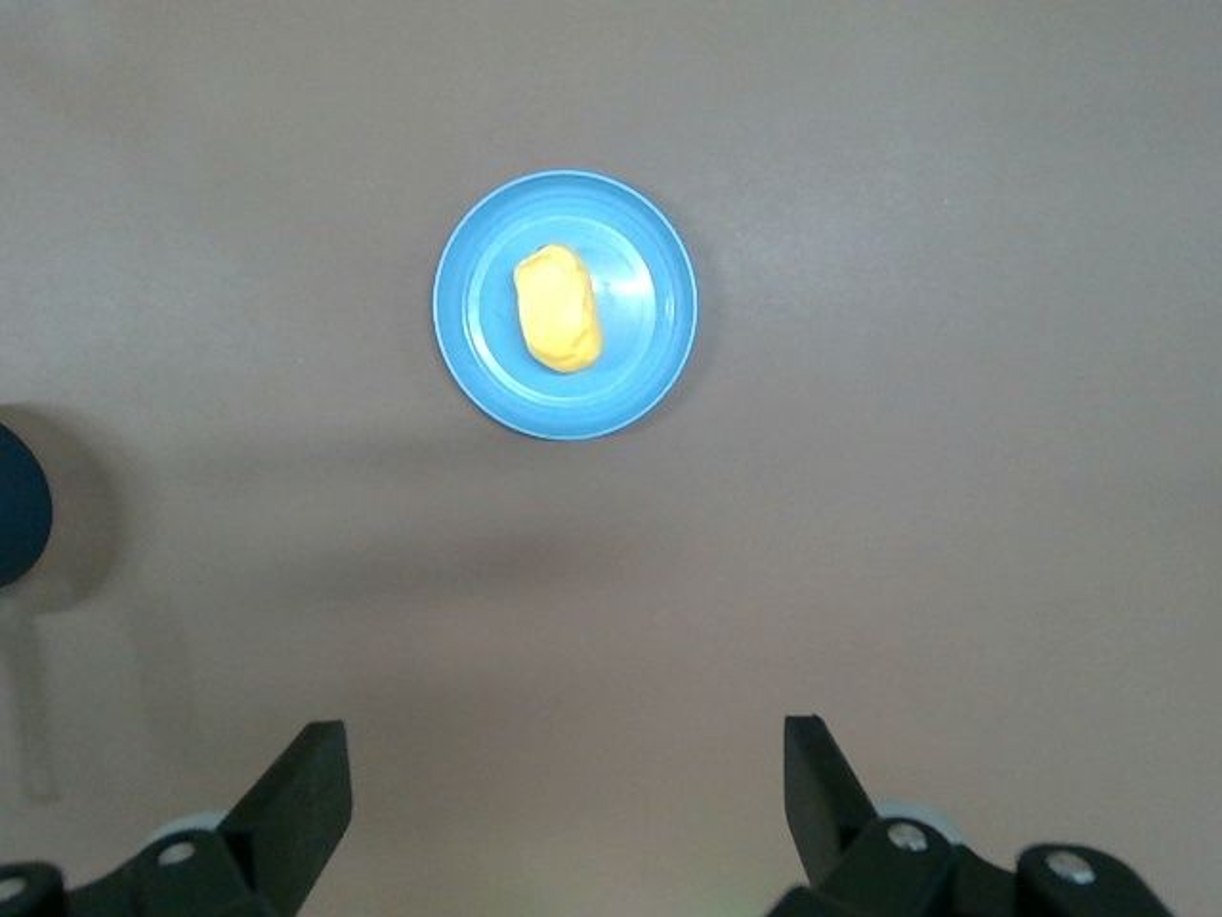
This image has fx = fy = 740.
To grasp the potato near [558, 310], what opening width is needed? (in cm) 5.8
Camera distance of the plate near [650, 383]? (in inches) 22.4
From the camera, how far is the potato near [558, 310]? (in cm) 52.3
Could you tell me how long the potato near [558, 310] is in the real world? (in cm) 9.0
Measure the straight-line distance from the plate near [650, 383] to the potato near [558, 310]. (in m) 0.094
